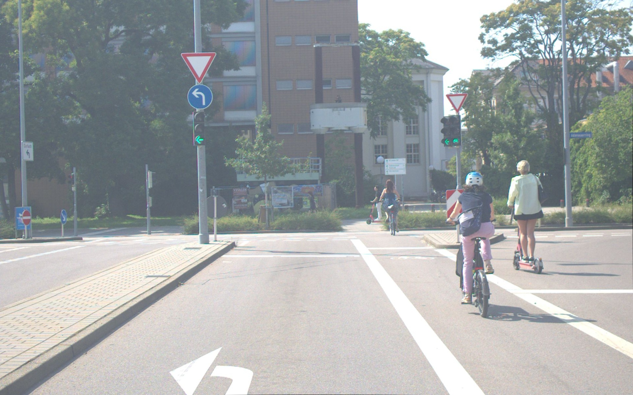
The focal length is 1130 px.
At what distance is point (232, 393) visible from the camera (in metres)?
8.32

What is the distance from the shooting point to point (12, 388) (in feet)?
25.7

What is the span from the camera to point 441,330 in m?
11.7

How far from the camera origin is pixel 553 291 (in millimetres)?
16070

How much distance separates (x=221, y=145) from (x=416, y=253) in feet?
163

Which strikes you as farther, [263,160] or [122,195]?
[122,195]

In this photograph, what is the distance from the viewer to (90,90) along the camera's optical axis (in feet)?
213

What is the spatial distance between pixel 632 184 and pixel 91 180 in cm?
3206

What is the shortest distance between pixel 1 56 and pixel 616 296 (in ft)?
178

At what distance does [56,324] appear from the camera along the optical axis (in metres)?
11.3

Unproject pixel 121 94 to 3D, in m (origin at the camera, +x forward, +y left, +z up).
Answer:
(64.31, 10.98, 5.60)

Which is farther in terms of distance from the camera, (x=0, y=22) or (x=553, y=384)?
(x=0, y=22)

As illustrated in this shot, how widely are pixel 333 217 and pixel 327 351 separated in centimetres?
4351

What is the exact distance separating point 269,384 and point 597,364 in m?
2.85

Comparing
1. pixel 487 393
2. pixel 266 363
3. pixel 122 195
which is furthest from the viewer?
pixel 122 195

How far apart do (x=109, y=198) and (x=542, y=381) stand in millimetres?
69706

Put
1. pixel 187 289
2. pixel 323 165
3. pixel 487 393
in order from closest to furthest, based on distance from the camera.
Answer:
1. pixel 487 393
2. pixel 187 289
3. pixel 323 165

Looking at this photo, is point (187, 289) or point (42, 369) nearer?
point (42, 369)

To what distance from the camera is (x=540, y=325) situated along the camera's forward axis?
1226 cm

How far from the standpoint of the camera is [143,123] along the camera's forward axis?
6597 cm

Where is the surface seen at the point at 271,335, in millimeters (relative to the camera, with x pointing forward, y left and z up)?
(11406, 436, -1424)

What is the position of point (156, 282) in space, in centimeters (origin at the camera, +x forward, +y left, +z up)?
(1607, 224, -126)

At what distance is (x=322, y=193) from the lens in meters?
64.4
